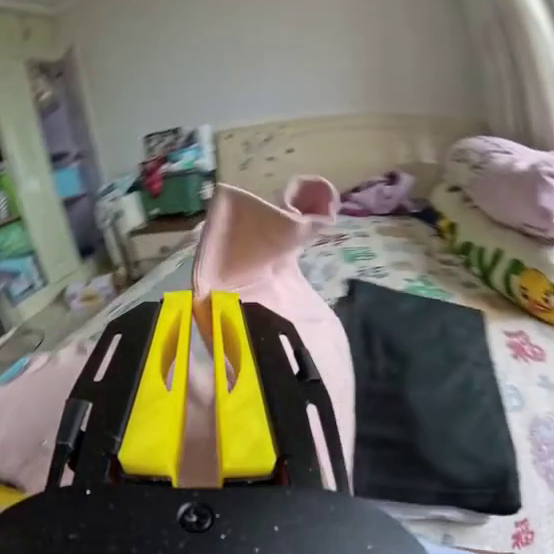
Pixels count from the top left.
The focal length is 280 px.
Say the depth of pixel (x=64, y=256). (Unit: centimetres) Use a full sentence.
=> The z-distance from the camera to pixel (x=64, y=256) is 220.9 centimetres.
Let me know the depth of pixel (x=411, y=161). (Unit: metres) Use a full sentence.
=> The camera is separated from pixel (x=411, y=161) by 1.930 metres.
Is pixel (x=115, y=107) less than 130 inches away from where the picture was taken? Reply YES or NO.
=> YES
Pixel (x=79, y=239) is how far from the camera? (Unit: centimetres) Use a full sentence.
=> The distance between the lens and pixel (x=79, y=239) is 251.7 centimetres.
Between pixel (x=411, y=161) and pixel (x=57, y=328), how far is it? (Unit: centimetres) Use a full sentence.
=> The actual distance between pixel (x=57, y=328) and pixel (x=411, y=161) is close to 291.4 centimetres.
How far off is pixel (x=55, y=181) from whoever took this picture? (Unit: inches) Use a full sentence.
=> Seen from the camera, pixel (x=55, y=181) lies at a depth of 82.3 inches.
